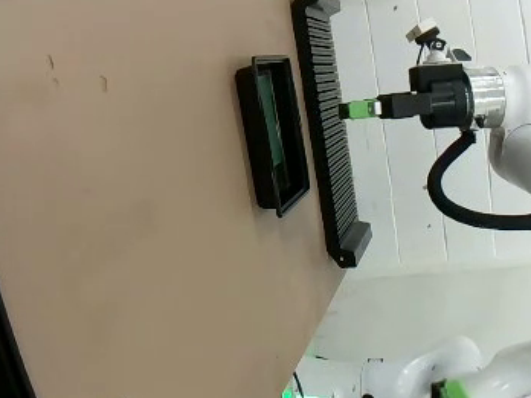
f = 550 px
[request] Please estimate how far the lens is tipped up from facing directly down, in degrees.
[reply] ~69 deg
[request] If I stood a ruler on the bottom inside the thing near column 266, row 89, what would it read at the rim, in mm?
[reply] ~22mm
